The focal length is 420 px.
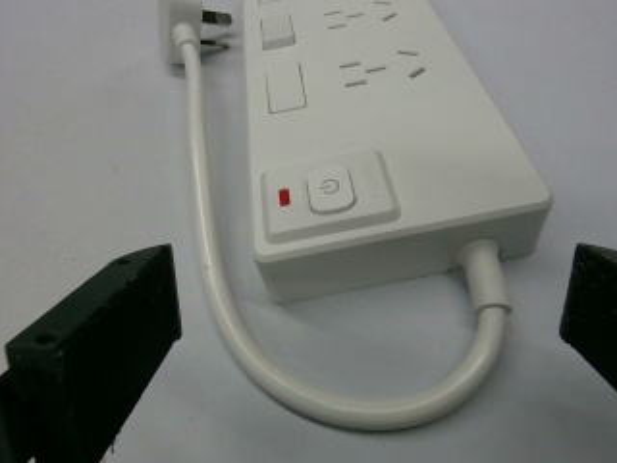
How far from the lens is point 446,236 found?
0.116 metres

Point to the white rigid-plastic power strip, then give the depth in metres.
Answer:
[376,124], 0.140 metres

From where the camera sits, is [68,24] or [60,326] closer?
[60,326]

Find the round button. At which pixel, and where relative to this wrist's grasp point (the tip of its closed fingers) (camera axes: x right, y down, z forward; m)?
(332, 186), offset (-0.008, -0.020, 0.011)

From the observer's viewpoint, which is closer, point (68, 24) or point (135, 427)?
point (135, 427)

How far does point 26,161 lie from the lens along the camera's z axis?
7.87 inches

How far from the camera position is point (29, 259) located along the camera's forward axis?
162mm

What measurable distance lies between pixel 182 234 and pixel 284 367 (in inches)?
2.58

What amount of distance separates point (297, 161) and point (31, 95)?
0.611 feet

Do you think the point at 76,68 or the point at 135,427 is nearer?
the point at 135,427

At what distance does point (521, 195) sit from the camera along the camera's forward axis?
11.3 cm

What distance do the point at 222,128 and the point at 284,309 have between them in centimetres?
9.8

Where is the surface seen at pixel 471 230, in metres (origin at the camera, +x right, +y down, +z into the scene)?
(0.046, 0.000, 0.115)

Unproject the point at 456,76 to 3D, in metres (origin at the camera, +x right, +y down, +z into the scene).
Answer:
(0.054, -0.056, 0.149)

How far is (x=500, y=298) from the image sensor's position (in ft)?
0.364

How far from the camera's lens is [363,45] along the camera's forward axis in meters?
0.170

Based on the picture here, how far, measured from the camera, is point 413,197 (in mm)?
119

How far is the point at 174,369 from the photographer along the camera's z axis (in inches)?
4.96

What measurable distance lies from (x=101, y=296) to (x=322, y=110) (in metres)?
0.102
